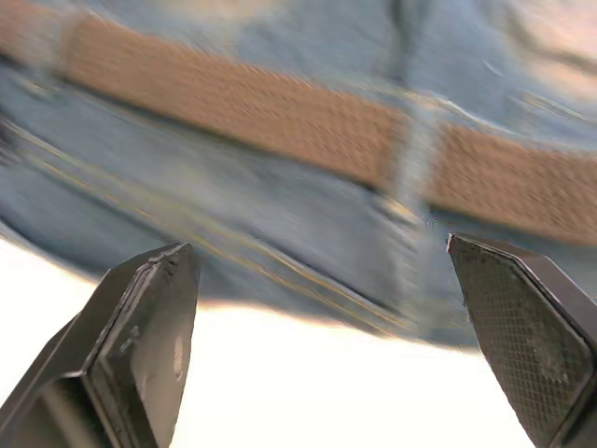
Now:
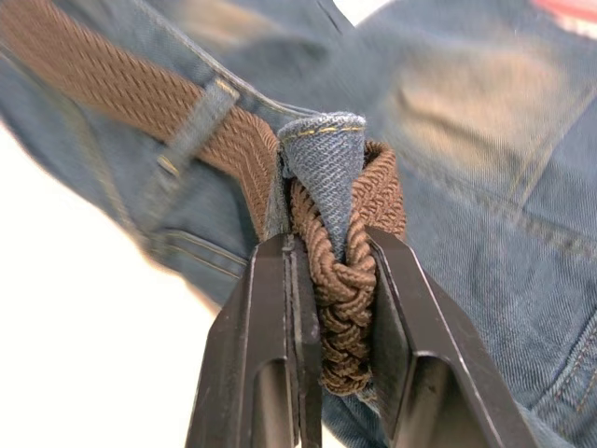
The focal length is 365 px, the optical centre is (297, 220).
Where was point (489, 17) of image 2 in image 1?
out of view
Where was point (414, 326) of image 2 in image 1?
on the gripper
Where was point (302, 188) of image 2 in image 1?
moved
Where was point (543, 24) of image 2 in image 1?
out of view
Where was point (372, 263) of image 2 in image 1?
moved
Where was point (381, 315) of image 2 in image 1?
on the gripper
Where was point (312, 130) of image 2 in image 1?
moved
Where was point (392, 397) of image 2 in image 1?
on the gripper
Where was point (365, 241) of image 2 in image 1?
moved
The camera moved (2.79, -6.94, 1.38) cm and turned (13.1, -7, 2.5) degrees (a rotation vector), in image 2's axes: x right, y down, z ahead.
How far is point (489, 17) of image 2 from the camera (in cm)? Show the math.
Match in image 1: out of view, so can't triangulate
Depth ~ 29.7 cm
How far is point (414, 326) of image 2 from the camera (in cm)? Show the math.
Match in image 1: it moves with the camera, so can't triangulate
Depth ~ 6.0 cm
